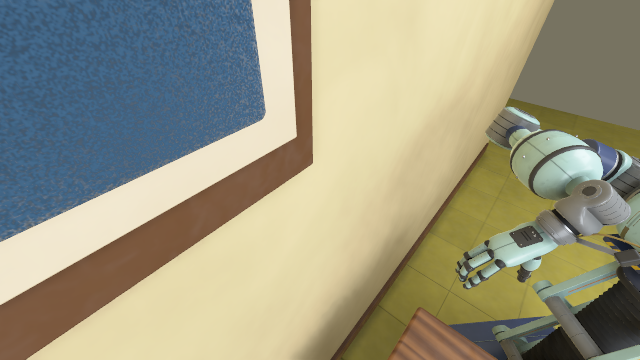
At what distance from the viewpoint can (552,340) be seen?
976 mm

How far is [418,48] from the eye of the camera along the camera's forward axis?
0.583 m

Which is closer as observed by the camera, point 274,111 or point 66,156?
point 66,156

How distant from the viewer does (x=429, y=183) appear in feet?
4.324

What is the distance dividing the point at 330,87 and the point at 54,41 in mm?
306

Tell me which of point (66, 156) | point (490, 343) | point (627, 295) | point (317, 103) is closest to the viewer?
point (66, 156)

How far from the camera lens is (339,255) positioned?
0.757m

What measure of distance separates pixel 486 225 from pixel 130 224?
2293 millimetres

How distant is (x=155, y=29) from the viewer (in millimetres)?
188

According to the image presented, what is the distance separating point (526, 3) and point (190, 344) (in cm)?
178.2

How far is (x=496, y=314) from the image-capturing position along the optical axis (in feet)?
5.056

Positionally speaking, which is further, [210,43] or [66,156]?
[210,43]

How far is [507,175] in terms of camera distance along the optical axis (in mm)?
2488

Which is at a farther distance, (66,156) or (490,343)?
(490,343)

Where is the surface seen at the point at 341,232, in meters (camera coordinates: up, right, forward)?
(-0.132, 0.054, 0.694)

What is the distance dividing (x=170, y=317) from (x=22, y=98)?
299mm

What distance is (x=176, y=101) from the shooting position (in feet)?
0.719

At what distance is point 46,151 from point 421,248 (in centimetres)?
197.0

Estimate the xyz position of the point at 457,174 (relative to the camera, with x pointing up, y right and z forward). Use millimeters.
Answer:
(40, 994, 1997)

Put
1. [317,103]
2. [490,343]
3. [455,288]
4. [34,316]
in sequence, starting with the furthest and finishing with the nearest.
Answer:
[455,288] > [490,343] > [317,103] > [34,316]

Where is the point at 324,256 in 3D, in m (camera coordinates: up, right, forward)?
(-0.187, 0.011, 0.674)

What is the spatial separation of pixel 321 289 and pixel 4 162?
0.703 m

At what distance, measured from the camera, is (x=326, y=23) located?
0.345 meters
